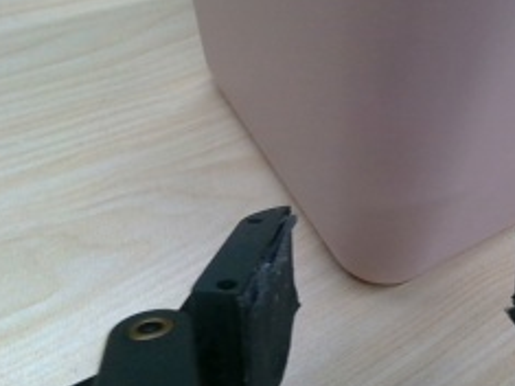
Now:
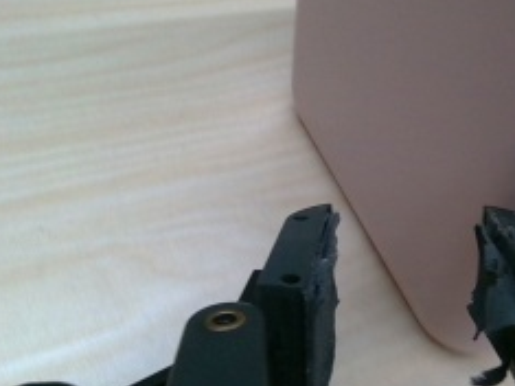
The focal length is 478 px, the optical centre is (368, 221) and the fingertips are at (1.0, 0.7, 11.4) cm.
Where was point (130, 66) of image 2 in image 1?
[52, 61]
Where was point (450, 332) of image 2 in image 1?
[378, 271]
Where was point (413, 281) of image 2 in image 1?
[337, 236]
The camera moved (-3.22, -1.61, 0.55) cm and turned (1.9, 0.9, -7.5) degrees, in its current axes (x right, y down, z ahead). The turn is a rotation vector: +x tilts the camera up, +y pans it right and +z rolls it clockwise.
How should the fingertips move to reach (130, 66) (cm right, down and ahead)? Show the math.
Match in image 1: (52, 61)
Lens distortion: small
Without the rotation = (52, 61) rotated by (-1.9, -0.9, 7.5) degrees = (68, 37)
Disparity in x = 68 - 130 = -62 px
Pixels from centre = 68 - 368 = -300 px
Depth = (focal length * move right - pixels from centre * move ahead) / disparity = (478 * (-3.22) - (-300) * 0.55) / (-62) = (-1539.16 - (-165)) / (-62) = -1374.16 / (-62) = 22.2 cm
Right of the camera = (x - centre x) * depth / focal length = (130 - 368) * 22.2 / 478 = -11.1 cm
Down from the camera = (y - centre y) * depth / focal length = (66 - 221) * 22.2 / 478 = -7.2 cm
From the fingertips = (right, down, depth) - fingertips = (-11.1, -7.2, 22.2) - (1.0, 0.7, 11.4) = (-12.1, -7.9, 10.8) cm
Would closing now pinch that exact spot? no
